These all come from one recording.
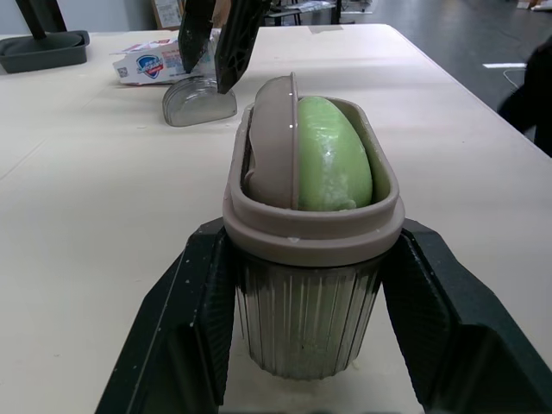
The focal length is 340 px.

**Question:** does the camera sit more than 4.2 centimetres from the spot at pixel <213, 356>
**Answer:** yes

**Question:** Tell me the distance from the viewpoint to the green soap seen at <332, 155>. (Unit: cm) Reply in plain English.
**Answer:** Looks like 7.6 centimetres.

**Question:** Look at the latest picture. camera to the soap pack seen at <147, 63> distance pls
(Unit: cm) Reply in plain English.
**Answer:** Around 34.9 centimetres.

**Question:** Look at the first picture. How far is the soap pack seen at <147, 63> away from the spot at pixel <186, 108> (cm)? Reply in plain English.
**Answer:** Just about 10.3 centimetres.

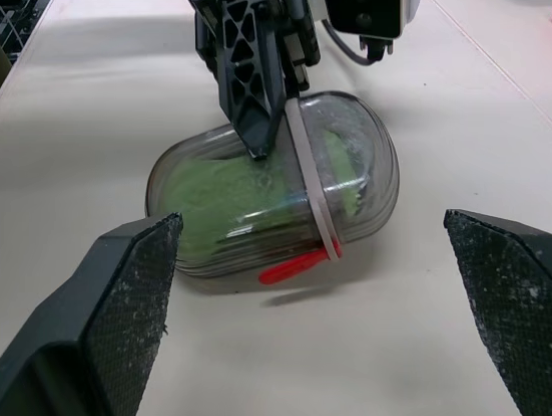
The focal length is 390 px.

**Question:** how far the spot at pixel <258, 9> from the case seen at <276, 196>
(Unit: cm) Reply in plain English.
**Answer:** It's about 8.8 centimetres.

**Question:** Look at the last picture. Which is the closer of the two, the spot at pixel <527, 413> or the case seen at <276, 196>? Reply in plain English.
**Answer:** The spot at pixel <527, 413> sits closer.

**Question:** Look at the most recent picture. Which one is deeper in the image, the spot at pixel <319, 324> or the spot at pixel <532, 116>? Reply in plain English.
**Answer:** The spot at pixel <532, 116> sits farther back.

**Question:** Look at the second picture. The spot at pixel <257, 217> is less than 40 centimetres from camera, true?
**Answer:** yes

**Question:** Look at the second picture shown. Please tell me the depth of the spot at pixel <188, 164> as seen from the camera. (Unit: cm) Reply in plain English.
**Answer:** 18.1 centimetres.

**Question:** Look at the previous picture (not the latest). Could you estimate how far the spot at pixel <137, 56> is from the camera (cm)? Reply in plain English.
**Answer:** 34.4 centimetres, roughly.

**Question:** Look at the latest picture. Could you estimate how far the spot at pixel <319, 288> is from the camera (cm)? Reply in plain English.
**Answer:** It's 19.8 centimetres away.

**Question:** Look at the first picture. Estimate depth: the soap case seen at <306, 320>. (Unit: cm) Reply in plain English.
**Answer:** I'd say 8.3 centimetres.

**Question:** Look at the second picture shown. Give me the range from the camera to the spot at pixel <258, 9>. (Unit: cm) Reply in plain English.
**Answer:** I'd say 17.7 centimetres.

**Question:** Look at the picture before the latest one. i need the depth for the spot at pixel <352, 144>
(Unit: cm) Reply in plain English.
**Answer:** It's about 8.1 centimetres away.

